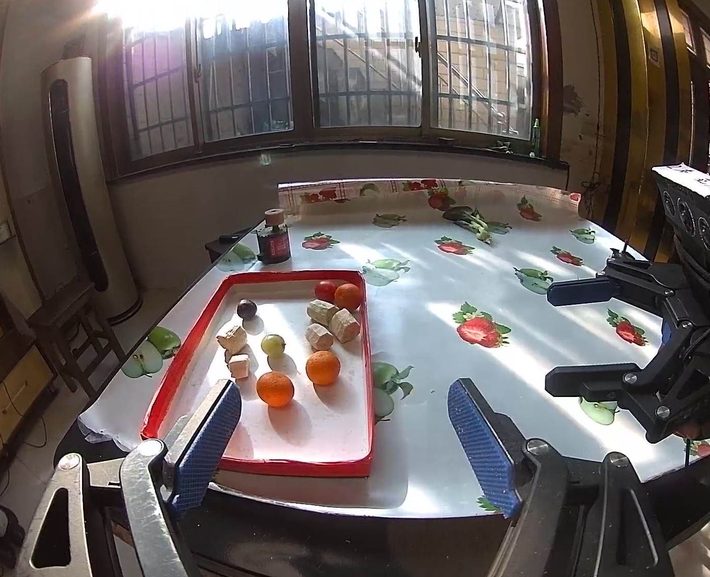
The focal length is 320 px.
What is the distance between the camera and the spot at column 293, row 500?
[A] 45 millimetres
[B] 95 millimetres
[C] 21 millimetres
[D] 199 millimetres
[D]
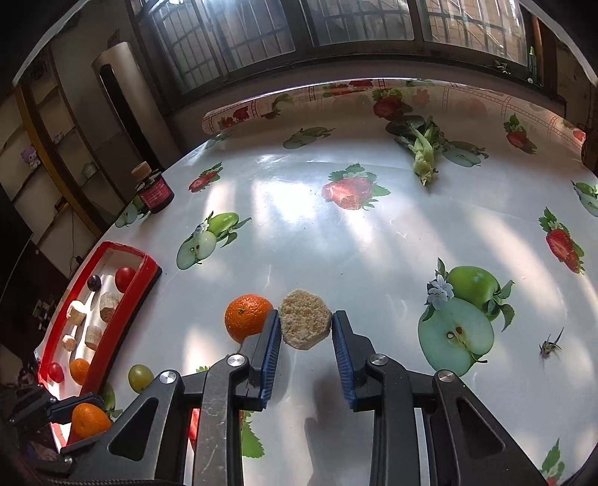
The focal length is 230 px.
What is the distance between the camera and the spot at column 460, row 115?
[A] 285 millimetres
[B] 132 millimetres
[A]
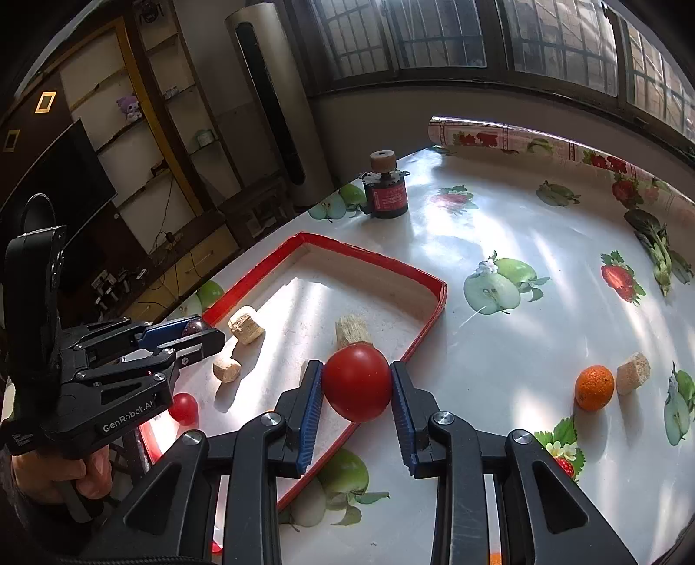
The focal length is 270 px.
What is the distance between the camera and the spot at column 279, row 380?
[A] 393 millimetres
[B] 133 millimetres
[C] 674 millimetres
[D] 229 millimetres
[D]
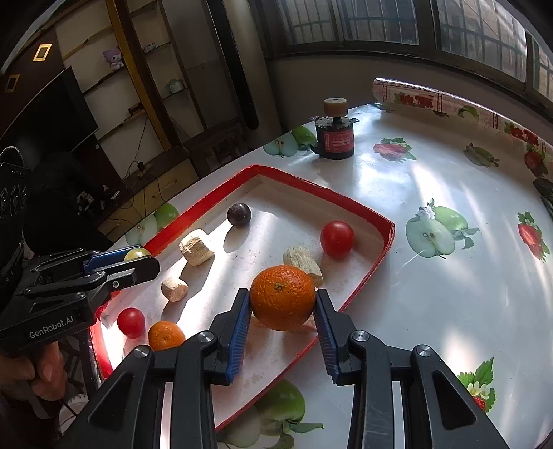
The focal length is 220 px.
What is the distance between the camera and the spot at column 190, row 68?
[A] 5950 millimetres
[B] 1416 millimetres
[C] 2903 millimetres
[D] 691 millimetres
[B]
